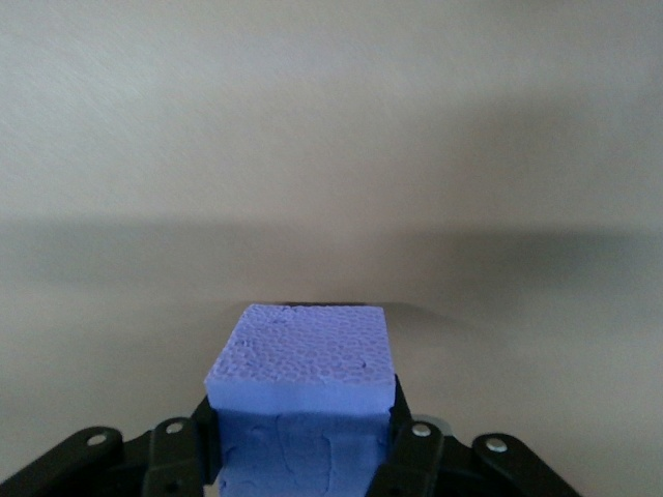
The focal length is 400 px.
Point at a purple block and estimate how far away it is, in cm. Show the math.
Position in the image: (300, 383)
Endpoints: (209, 400), (393, 400)
Span in the image = 393 - 209 = 184 px
Actual span ≈ 5.4 cm
Depth = focal length * actual span / span in the image = 400 * 5.4 / 184 = 11.7 cm
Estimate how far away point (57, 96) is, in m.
0.170
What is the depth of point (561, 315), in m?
0.192
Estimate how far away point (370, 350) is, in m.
0.135
